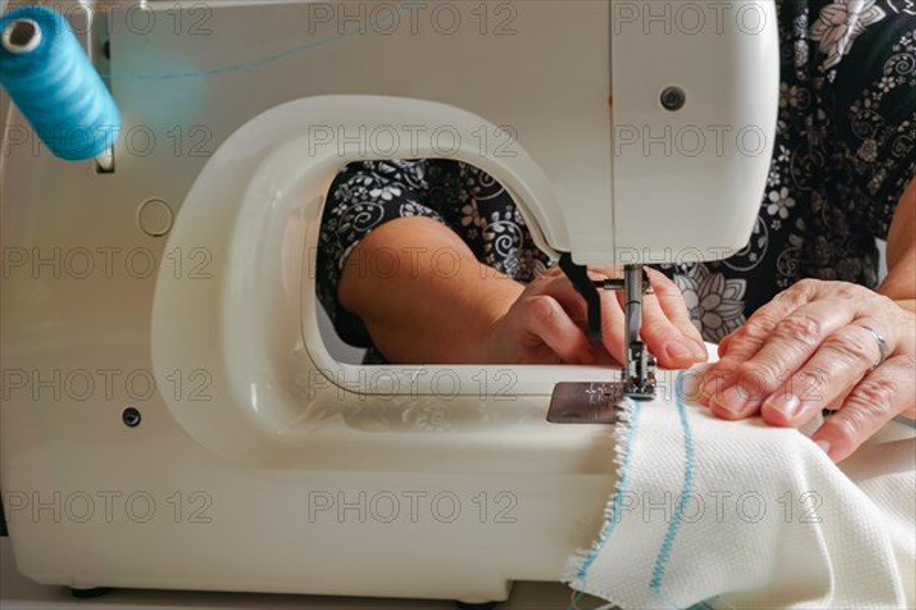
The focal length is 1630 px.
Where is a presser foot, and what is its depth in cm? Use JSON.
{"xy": [638, 372], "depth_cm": 75.0}
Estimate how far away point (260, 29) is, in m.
0.713
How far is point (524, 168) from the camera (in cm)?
70.7
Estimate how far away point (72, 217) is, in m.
0.742
